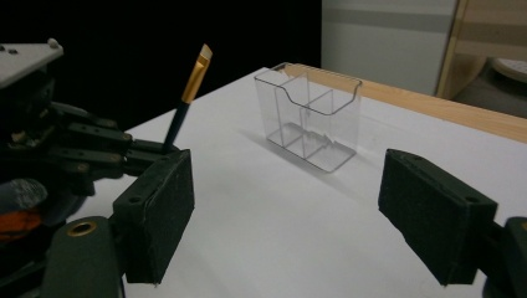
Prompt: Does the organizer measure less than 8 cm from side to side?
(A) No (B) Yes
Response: (A)

